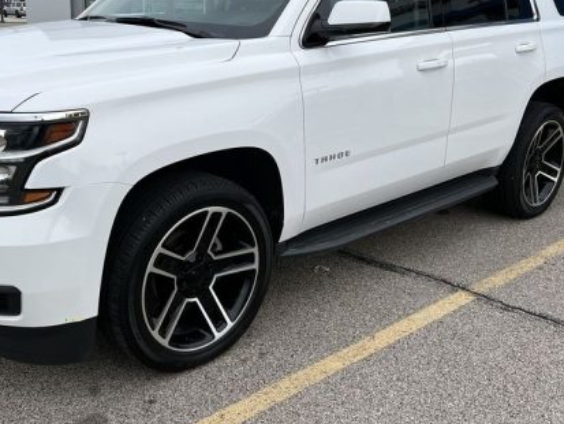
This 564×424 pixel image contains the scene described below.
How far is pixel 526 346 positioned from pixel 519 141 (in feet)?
6.07

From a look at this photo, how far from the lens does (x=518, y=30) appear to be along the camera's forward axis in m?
4.50

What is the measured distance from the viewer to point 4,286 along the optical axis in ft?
7.75

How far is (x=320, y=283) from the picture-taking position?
13.2 feet

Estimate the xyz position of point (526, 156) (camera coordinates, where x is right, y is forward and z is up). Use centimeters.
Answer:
(171, 486, 39)

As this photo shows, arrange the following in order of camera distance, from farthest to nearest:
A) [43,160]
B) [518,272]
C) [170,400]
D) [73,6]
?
[73,6] > [518,272] > [170,400] > [43,160]

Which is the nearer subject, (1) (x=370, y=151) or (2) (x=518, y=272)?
(1) (x=370, y=151)

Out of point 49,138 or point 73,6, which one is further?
point 73,6

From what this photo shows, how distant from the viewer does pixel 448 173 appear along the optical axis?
4255 mm

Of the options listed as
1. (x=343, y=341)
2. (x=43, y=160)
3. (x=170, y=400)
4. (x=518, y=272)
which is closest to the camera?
(x=43, y=160)

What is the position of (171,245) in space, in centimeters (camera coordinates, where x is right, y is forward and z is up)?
(-48, 289, -14)

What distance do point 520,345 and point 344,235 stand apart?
990 millimetres

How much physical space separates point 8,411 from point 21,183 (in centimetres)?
103

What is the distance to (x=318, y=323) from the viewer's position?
11.7 ft

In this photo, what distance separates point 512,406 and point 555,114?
9.13 ft

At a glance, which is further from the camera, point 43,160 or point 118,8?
point 118,8

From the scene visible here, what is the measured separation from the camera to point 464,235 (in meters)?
4.85

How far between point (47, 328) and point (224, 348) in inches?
36.8

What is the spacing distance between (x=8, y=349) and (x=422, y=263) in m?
2.66

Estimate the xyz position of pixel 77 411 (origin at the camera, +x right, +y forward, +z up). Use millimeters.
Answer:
(-844, 2767, -817)

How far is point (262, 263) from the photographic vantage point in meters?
3.18

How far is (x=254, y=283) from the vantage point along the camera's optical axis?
3.20 meters

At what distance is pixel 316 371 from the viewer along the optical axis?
3120 millimetres
